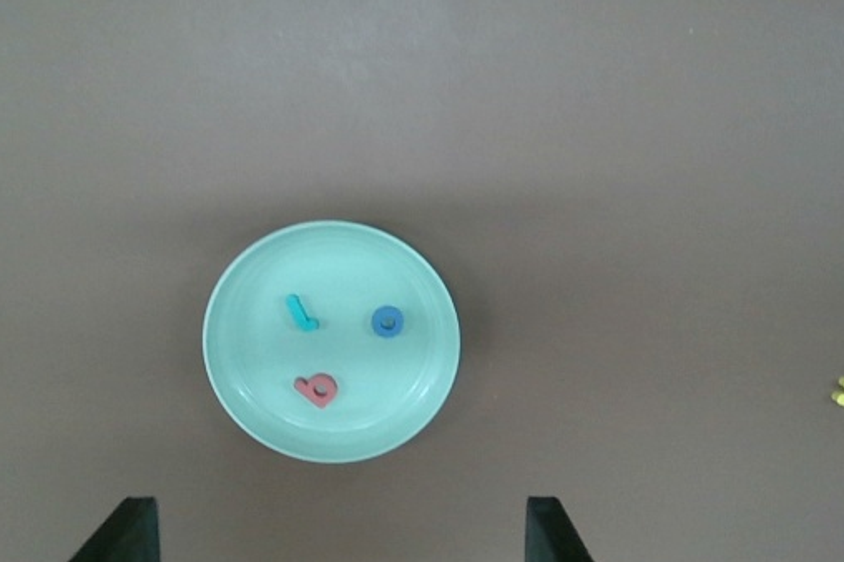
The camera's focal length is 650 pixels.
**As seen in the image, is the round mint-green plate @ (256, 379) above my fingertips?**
Yes.

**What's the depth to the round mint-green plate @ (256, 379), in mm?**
519mm.

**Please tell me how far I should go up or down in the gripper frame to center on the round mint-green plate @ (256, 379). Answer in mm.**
57mm down.

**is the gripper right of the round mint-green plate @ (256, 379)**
Yes.

